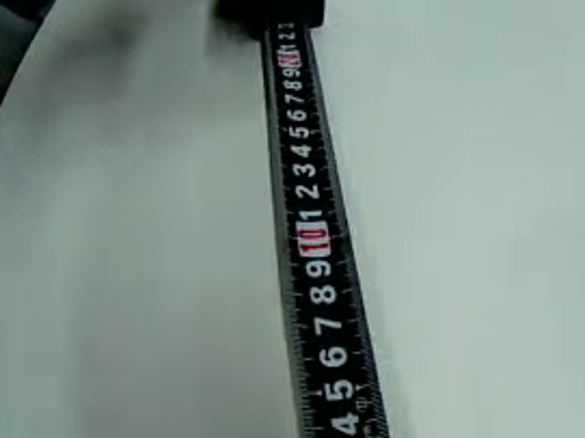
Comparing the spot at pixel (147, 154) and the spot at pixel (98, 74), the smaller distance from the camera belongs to the spot at pixel (147, 154).
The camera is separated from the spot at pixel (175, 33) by 25.6cm.
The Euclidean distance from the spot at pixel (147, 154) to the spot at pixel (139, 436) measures 12.2cm.
